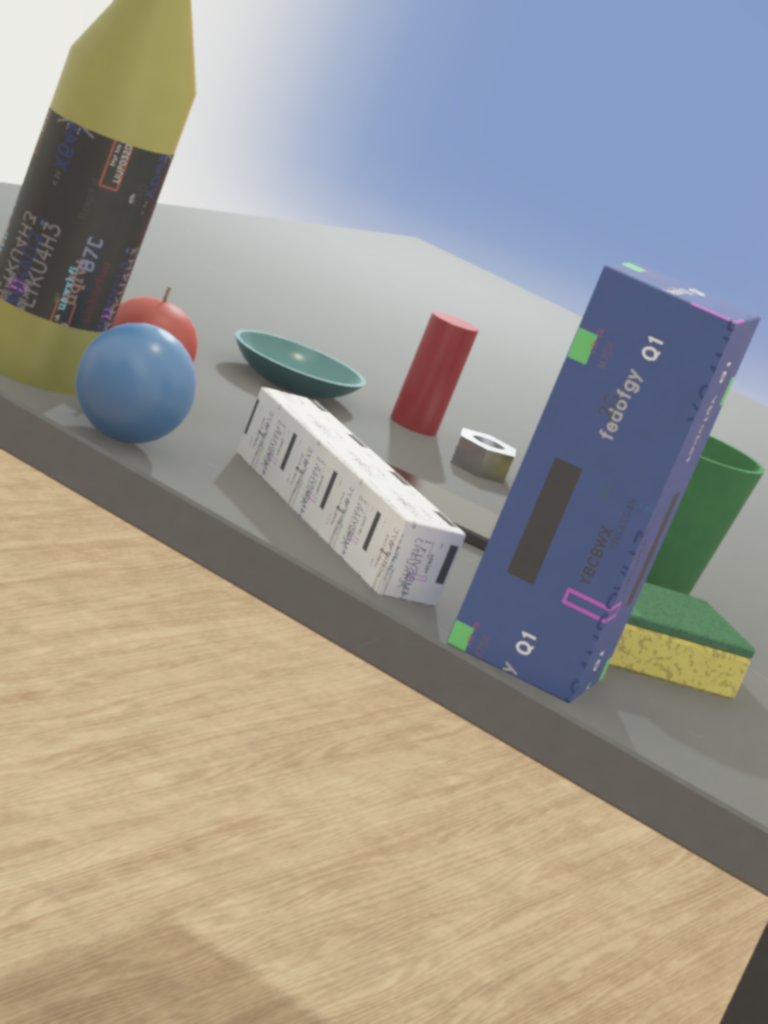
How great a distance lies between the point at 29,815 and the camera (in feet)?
10.09

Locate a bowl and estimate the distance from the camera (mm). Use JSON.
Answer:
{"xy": [300, 359], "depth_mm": 1630}

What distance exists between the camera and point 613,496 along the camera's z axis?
1132 millimetres

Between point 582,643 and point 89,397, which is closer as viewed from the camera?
point 582,643

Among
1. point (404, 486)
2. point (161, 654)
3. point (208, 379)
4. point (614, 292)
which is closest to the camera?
point (614, 292)

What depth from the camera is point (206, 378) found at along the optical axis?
151.7 centimetres

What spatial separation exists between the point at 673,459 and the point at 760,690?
24.3 cm

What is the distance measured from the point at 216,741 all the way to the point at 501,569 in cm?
246.3

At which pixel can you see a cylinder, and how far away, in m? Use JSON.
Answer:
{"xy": [434, 373], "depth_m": 1.594}

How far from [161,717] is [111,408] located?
2.36 metres

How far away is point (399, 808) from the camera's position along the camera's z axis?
11.826 ft

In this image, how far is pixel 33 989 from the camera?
2651 millimetres

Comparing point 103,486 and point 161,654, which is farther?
point 161,654

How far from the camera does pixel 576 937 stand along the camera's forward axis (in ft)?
11.13

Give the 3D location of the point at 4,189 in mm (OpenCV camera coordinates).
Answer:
(-307, -261, 1872)

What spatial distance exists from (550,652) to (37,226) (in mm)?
395

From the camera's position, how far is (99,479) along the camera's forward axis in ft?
4.15

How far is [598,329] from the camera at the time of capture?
1.12 meters

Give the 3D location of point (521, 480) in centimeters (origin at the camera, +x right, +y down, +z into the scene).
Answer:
(6.8, -1.6, 114.7)
